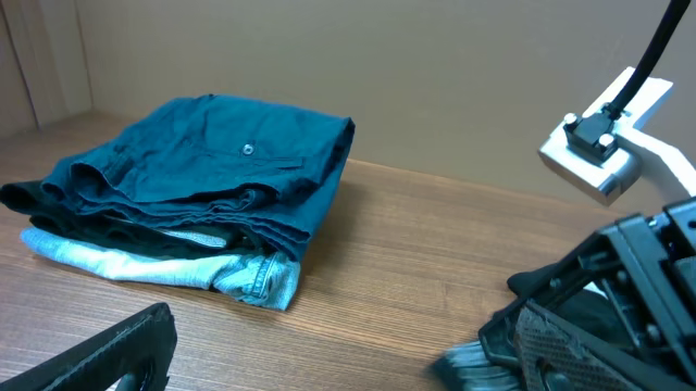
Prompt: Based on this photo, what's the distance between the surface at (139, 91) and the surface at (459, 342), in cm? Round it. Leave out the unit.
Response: 65

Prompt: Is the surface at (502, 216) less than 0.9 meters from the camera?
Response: yes

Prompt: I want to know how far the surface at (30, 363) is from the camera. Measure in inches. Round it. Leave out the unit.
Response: 9

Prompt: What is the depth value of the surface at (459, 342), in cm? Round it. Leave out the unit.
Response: 31

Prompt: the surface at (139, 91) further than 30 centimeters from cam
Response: yes

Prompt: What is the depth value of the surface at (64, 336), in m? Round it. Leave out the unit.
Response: 0.26

